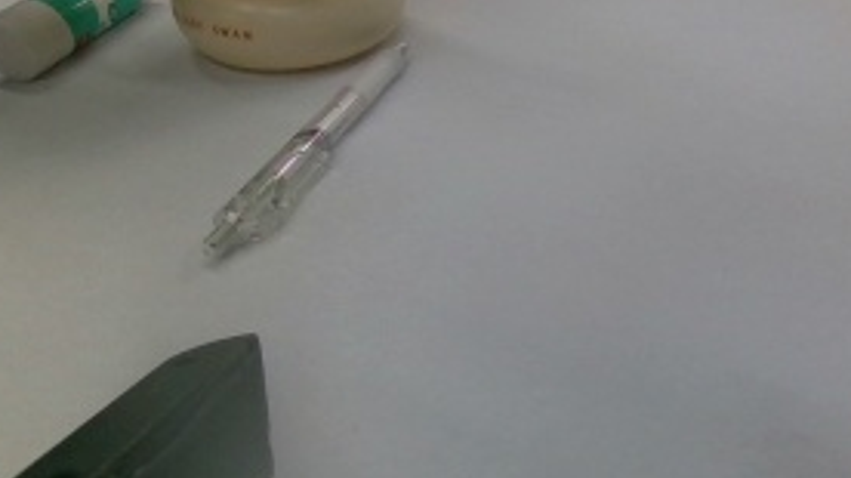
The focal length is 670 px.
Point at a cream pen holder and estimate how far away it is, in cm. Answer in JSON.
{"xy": [279, 7], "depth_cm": 26.4}
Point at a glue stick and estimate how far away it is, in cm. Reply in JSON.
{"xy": [29, 35], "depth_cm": 27.8}
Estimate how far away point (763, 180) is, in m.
0.23
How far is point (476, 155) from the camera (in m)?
0.24
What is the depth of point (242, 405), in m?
0.08
